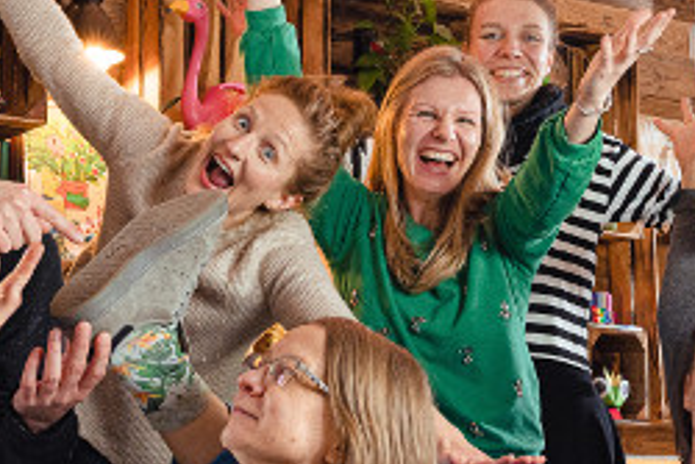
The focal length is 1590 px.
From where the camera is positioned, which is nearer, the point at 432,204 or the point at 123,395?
the point at 123,395

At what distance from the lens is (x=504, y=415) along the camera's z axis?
2.56 m

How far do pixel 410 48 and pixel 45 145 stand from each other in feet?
4.15

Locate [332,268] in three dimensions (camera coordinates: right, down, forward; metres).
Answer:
(-0.03, 0.06, 2.82)

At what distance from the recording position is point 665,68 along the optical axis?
5.77m

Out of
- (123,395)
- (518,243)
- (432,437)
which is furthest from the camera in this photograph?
(518,243)

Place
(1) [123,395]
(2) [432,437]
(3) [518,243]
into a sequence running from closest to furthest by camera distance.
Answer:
1. (2) [432,437]
2. (1) [123,395]
3. (3) [518,243]

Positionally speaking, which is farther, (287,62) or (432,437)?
(287,62)

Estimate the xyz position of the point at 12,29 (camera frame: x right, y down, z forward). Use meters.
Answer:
(-0.58, -0.35, 2.75)

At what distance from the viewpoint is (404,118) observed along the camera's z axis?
2711mm

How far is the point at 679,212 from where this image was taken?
2896mm

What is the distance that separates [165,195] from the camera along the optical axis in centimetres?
252

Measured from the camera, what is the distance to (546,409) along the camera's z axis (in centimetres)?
299

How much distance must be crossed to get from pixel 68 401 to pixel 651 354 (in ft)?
12.2

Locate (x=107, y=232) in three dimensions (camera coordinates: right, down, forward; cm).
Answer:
(-38, 0, 253)

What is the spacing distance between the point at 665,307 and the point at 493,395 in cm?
35

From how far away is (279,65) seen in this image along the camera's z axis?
3007 mm

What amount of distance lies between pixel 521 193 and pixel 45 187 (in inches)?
70.1

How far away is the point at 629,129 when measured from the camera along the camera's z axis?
5435mm

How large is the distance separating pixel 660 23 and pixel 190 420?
1121mm

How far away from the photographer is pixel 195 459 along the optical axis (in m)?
2.20

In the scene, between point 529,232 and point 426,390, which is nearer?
point 426,390

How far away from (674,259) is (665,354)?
216 mm
